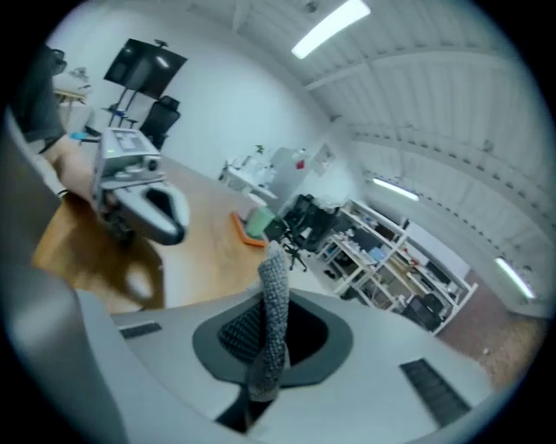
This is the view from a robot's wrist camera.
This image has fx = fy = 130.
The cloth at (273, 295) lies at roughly 0.3 feet from the camera.
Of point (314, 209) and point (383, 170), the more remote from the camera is point (383, 170).
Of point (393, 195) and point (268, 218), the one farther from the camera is point (393, 195).
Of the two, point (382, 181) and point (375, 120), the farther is point (382, 181).
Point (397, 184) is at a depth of 8.5 feet.
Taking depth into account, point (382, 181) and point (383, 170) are 1.5 feet apart.
